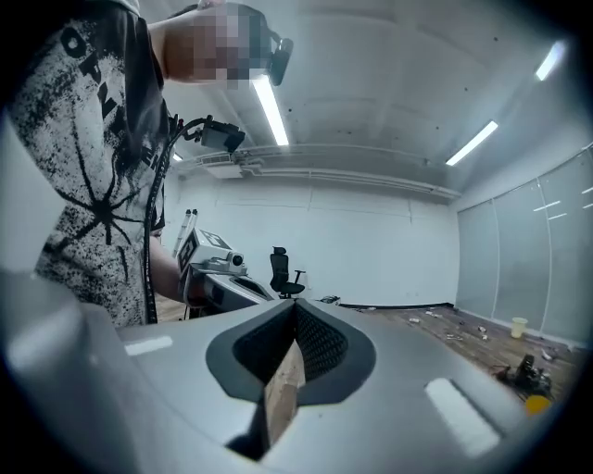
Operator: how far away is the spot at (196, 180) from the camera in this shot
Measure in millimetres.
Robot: 4135 mm
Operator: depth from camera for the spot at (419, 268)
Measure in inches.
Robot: 103.6 in
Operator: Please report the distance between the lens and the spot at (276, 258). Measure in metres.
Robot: 2.806 m
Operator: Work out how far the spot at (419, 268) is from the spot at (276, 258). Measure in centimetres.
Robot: 333.2 cm
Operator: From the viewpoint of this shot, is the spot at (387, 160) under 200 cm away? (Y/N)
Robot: N
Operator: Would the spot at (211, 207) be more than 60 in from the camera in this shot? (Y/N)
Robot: Y
